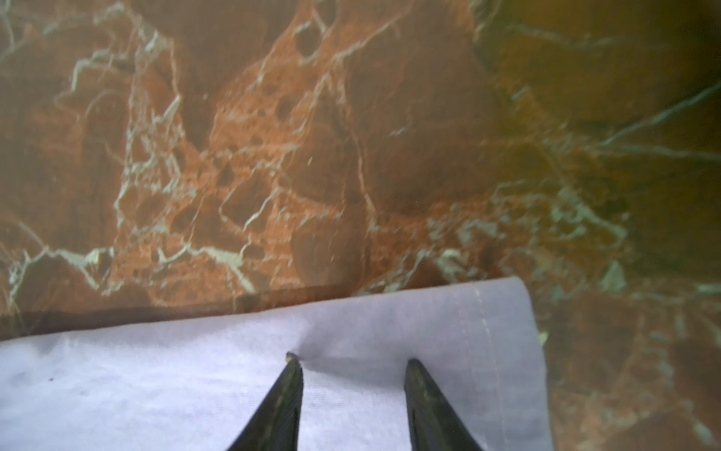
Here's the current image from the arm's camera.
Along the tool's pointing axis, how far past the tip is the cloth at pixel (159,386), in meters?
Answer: The forward distance from the fingertips along the gripper's axis to the cloth at pixel (159,386) is 0.013 meters.
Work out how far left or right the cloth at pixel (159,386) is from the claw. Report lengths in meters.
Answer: Lining my fingers up with the cloth at pixel (159,386) takes a sideways move of 0.087 meters left.
